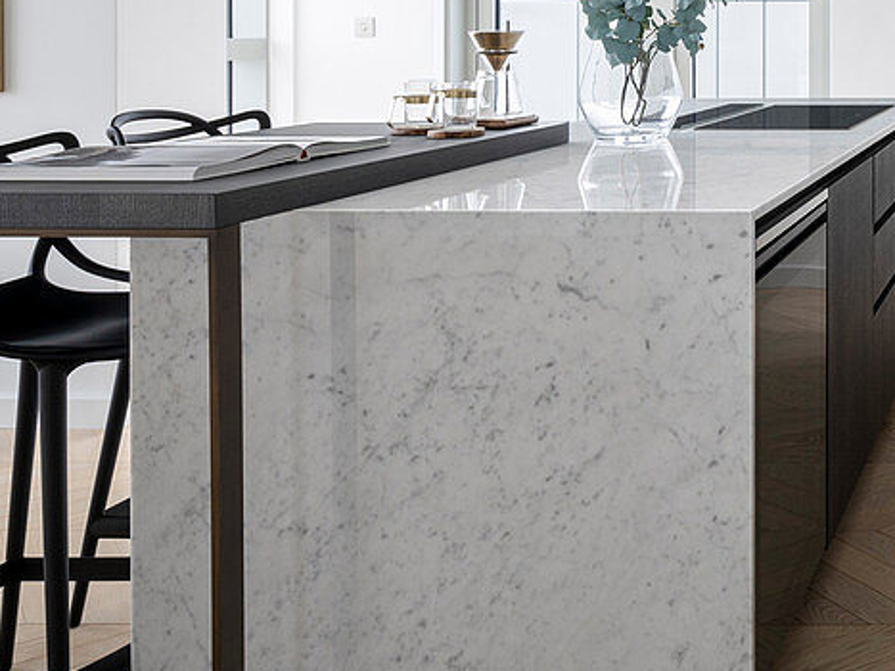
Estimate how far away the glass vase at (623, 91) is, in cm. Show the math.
Endpoints: (578, 95), (683, 95)
True size ≈ 21.3 cm
Size in pixels = 683 - 578 = 105 px
Focal length ≈ 1530 px
Distance from the camera = focal length * true size / size in pixels = 1530 * 21.3 / 105 = 310.4 cm
